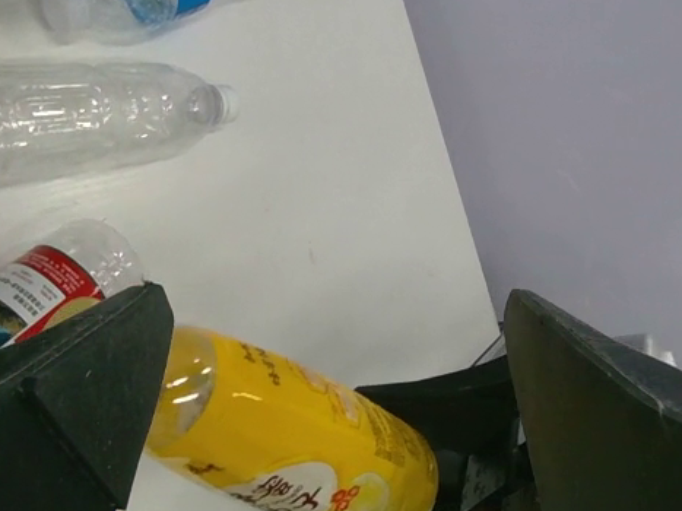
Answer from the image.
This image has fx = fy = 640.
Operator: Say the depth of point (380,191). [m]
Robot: 0.690
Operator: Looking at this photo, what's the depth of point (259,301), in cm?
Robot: 53.8
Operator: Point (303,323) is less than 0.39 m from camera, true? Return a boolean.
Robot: false
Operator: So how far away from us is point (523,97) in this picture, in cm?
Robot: 78.3
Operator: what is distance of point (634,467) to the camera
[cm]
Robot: 7.8
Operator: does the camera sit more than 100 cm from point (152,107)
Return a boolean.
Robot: false
